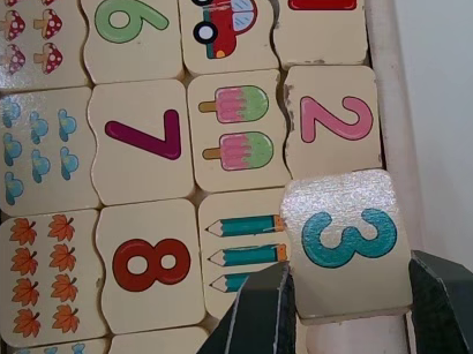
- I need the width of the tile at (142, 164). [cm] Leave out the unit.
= 2.6
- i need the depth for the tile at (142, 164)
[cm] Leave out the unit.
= 12.7
